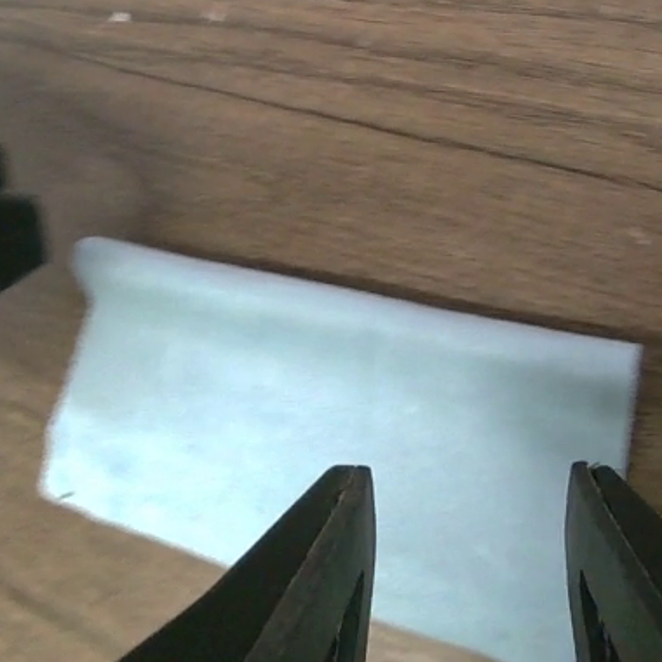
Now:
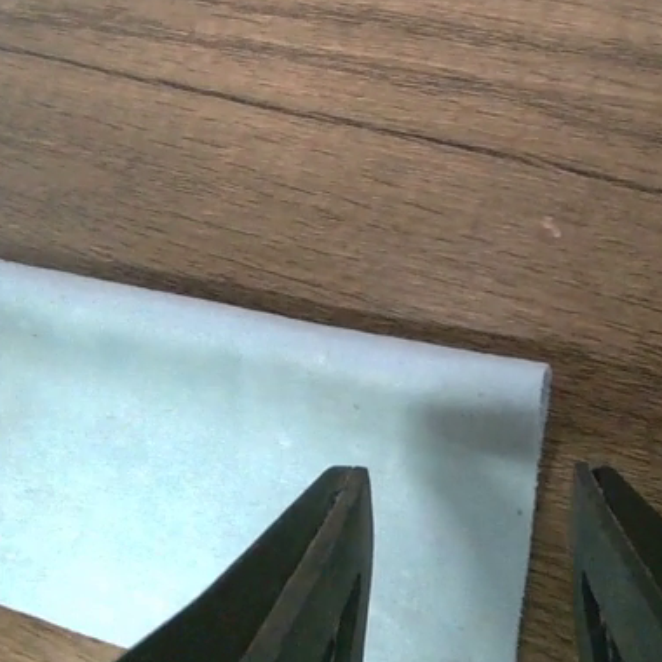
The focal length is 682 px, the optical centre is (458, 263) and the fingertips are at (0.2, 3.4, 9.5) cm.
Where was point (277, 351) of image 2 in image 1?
[410, 330]
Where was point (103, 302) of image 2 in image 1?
[262, 290]
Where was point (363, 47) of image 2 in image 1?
[479, 86]
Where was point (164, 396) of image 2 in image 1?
[309, 368]
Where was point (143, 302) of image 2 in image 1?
[296, 290]
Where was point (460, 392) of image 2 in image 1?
[563, 370]
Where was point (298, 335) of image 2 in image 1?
[428, 318]
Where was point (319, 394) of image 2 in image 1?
[443, 368]
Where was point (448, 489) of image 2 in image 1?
[547, 452]
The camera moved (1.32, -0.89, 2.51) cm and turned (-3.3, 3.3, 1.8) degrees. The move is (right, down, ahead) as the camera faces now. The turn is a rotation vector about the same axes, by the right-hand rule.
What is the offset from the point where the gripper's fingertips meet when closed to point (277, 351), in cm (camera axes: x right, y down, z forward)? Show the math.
Match in image 1: (410, 330)
Lens distortion: small
With the camera's turn undone = (410, 330) rotated by (3.3, -3.3, -1.8) degrees = (372, 293)
Shift in x = 372 - 277 = 95 px
Pixels from centre = 372 - 458 = -86 px
Depth = (focal length * move right - pixels from centre * move ahead) / shift = (682 * 1.32 - (-86) * 2.51) / 95 = (900.24 - (-215.86)) / 95 = 1116.1 / 95 = 11.7 cm
Right of the camera = (x - centre x) * depth / focal length = (277 - 458) * 11.7 / 682 = -3.1 cm
Down from the camera = (y - centre y) * depth / focal length = (351 - 263) * 11.7 / 682 = 1.5 cm
From the fingertips = (right, down, depth) - fingertips = (-3.1, 1.5, 11.7) - (0.2, 3.4, 9.5) = (-3.3, -1.9, 2.2) cm
Between the fingers? no
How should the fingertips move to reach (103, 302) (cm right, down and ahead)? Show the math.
Match in image 1: (262, 290)
Lens distortion: small
With the camera's turn undone = (262, 290) rotated by (3.3, -3.3, -1.8) degrees = (219, 258)
Shift in x = 219 - 103 = 116 px
Pixels from centre = 219 - 458 = -239 px
Depth = (focal length * move right - pixels from centre * move ahead) / shift = (682 * 1.32 - (-239) * 2.51) / 116 = (900.24 - (-599.89)) / 116 = 1500.13 / 116 = 12.9 cm
Right of the camera = (x - centre x) * depth / focal length = (103 - 458) * 12.9 / 682 = -6.7 cm
Down from the camera = (y - centre y) * depth / focal length = (302 - 263) * 12.9 / 682 = 0.7 cm
From the fingertips = (right, down, depth) - fingertips = (-6.7, 0.7, 12.9) - (0.2, 3.4, 9.5) = (-6.9, -2.7, 3.4) cm
Between the fingers? no
